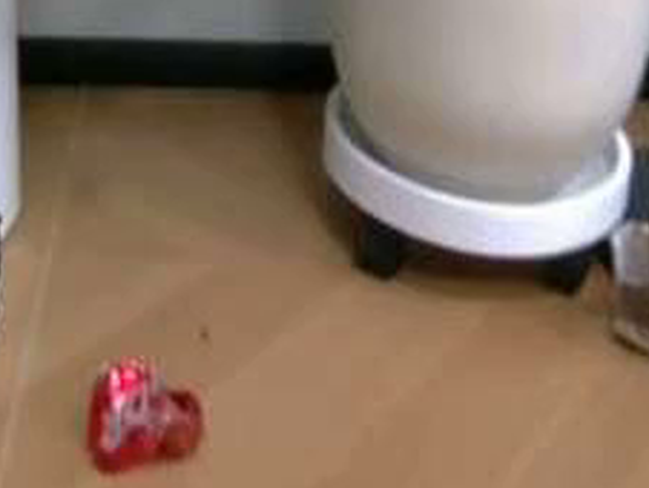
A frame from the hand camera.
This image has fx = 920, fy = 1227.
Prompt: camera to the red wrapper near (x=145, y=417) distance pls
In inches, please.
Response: About 34.1 in.

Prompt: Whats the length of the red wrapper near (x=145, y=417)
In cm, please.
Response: About 11.0 cm.

